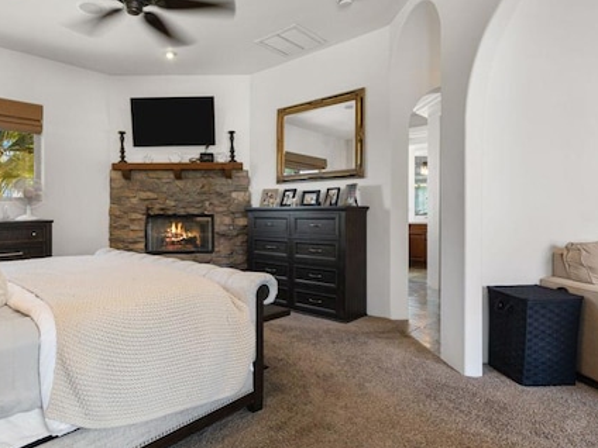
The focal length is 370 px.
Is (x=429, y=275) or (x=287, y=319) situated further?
(x=429, y=275)

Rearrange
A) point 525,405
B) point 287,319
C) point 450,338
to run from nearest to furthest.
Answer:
point 525,405 < point 450,338 < point 287,319

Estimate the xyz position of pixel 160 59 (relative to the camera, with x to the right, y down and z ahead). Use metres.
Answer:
(-1.61, -1.89, 4.09)

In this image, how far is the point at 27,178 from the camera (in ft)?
12.7

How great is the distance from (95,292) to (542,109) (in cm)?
298

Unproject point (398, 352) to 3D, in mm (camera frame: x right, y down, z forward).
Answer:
(706, 943, 2879)

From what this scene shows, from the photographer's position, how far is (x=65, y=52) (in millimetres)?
3804

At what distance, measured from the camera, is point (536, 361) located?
2.40 m

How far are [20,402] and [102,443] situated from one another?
35 cm

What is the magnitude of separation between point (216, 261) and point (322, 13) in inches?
115

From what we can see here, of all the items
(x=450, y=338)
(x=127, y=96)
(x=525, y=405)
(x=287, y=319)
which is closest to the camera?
(x=525, y=405)

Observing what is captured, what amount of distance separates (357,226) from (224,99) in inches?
94.4

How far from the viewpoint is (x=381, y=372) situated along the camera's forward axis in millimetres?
2509

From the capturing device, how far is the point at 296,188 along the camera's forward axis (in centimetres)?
440

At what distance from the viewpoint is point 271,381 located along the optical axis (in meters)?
2.28

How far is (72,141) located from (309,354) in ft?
12.1

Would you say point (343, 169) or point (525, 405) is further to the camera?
point (343, 169)

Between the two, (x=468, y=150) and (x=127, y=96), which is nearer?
(x=468, y=150)

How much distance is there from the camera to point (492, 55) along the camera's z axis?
239 centimetres

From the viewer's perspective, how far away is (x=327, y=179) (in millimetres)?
4205

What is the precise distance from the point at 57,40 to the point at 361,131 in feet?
10.7

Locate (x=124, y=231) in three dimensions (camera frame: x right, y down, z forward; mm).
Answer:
(-2203, 96, 4478)

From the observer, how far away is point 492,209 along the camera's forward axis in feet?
8.94
